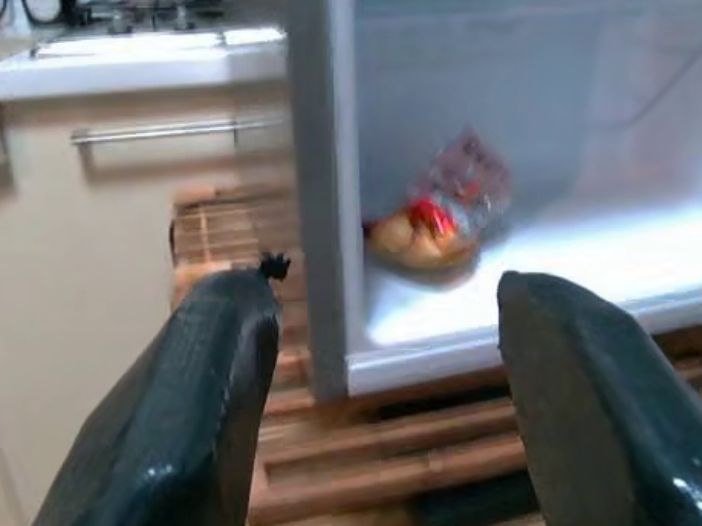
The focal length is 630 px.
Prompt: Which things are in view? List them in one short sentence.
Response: There are two dark gripper fingers, a plastic bag with tan and red contents, a white compartment, a pale cabinet with a metal handle, a countertop and brown slats.

Prompt: Tell me the distance from the camera to the wrapped snack bag at (432, 220).
Response: 0.430 m

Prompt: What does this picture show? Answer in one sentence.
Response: Two dark gripper fingers are in front of an open white compartment holding a clear plastic bag with something tan and red, beside a pale cabinet.

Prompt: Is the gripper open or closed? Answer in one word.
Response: Open

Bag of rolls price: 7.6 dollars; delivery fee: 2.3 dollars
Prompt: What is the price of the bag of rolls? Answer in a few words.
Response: 7.6 dollars

